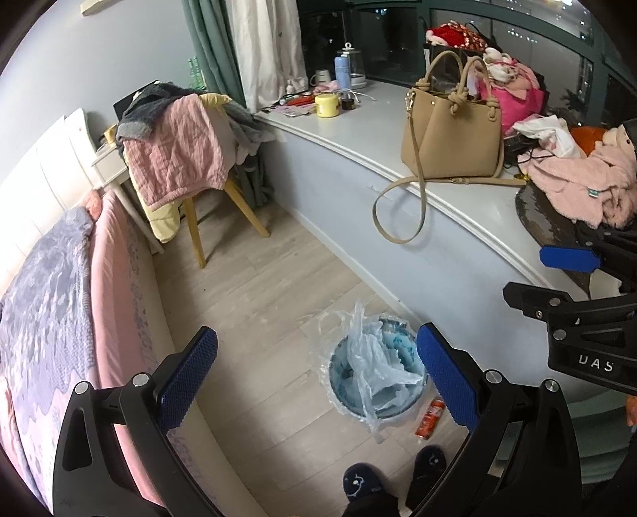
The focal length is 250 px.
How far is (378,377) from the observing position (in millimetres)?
523

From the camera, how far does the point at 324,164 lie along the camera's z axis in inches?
31.11

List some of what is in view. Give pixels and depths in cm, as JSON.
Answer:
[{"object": "bin", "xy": [376, 376], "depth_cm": 52.5}]

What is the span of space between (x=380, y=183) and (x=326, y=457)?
88.8 cm

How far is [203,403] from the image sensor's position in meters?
0.773

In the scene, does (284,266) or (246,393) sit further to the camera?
(284,266)

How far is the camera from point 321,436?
67.8 cm

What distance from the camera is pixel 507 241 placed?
354 millimetres

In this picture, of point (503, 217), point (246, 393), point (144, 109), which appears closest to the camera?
point (503, 217)

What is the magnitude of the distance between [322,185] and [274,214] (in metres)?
0.561

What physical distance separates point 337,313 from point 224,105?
90.3cm

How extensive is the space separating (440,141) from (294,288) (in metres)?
0.836

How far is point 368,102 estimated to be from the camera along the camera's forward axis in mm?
861

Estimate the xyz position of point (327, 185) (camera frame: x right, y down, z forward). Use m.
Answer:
(0.042, -0.267, 0.858)

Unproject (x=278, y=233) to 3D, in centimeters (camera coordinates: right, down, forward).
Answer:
(-20.3, -13.6, 128.8)

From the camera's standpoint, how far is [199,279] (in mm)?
1163

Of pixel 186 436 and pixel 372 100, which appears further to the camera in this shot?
pixel 372 100

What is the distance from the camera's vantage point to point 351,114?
768mm
